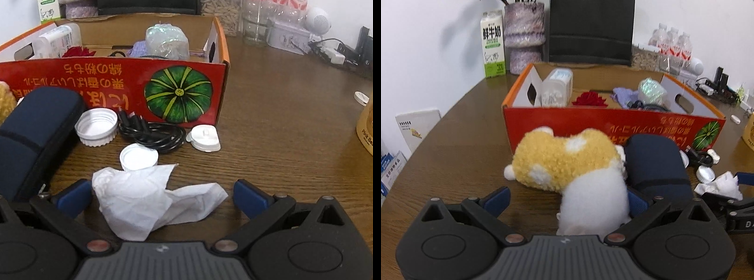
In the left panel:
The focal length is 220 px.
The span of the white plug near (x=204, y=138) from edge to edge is 2.6 centimetres.
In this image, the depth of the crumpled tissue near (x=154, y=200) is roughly 11.2 centimetres.
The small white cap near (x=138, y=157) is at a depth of 17.0 centimetres.
